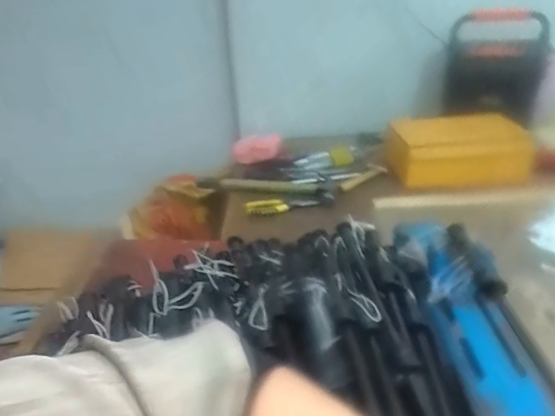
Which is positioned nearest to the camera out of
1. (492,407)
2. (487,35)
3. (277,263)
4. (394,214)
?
(492,407)

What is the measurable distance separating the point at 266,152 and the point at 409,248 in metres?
0.620

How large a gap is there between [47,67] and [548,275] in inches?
28.66

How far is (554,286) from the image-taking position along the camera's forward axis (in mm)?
685

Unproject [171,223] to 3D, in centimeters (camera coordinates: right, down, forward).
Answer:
(-27.6, 4.1, 119.8)

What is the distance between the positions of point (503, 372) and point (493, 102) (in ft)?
2.816

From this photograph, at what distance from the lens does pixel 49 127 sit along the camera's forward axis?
40.2 centimetres

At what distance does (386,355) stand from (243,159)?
755 mm

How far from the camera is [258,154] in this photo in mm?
1147

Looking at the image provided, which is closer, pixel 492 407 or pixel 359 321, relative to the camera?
pixel 492 407

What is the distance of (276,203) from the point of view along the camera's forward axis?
1029 millimetres

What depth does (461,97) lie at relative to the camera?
3.487 feet

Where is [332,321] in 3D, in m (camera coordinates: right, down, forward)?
(0.058, 0.120, 0.484)

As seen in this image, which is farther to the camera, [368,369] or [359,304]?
[359,304]

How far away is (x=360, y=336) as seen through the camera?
47.2 centimetres

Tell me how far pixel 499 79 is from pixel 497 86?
19 millimetres

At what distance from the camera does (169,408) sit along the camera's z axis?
0.215m

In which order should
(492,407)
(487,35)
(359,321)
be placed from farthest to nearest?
(487,35)
(359,321)
(492,407)

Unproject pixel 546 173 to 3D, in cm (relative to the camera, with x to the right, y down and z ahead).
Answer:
(65.0, -8.4, 110.8)

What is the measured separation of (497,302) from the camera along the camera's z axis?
0.446 m

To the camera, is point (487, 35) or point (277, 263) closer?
point (277, 263)

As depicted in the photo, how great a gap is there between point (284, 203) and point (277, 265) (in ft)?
1.375

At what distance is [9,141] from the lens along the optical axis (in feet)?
1.466
